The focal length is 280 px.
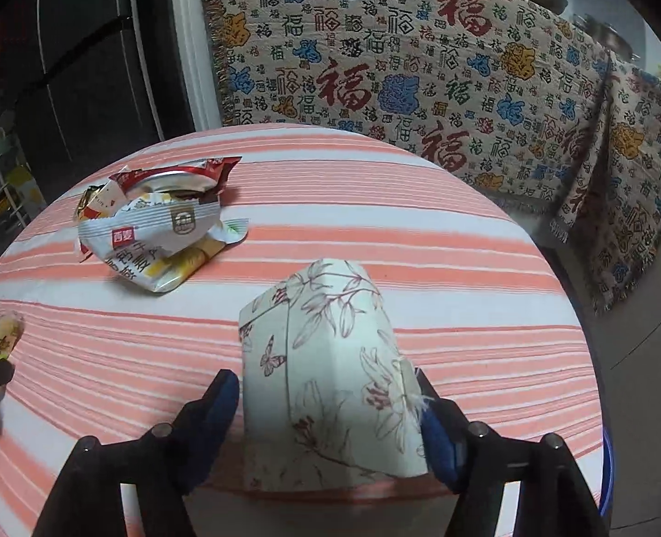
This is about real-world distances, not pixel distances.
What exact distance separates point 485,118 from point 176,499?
2.455 feet

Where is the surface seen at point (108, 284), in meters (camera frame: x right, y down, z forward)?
(-0.151, 0.007, 0.152)

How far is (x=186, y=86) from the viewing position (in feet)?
1.65

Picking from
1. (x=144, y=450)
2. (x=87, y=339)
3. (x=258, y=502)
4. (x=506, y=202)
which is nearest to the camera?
(x=144, y=450)

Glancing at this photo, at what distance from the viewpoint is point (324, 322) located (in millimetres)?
88

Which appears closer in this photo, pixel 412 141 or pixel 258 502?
pixel 258 502

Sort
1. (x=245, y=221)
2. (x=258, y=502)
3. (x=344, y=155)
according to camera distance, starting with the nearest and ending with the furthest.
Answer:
(x=258, y=502) < (x=245, y=221) < (x=344, y=155)

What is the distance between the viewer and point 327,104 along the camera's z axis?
0.57 metres

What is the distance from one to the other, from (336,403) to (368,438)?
14 mm

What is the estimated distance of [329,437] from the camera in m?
0.07

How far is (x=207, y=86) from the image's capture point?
1.753 ft

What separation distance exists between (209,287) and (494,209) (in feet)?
0.77

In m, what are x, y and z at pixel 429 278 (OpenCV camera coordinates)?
(0.056, 0.005, 0.156)

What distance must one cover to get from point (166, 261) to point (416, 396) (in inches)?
5.75

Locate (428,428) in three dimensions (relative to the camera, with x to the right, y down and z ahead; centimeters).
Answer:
(3.2, 5.0, 7.8)

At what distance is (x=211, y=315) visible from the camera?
0.14 meters

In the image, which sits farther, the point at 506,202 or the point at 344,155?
the point at 506,202

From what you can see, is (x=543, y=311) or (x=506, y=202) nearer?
(x=543, y=311)

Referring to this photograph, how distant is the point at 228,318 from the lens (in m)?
0.14

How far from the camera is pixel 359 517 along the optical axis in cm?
7.5

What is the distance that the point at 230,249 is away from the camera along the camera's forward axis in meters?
0.17

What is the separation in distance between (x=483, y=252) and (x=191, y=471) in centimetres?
19.9

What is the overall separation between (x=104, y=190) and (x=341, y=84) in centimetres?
54.7
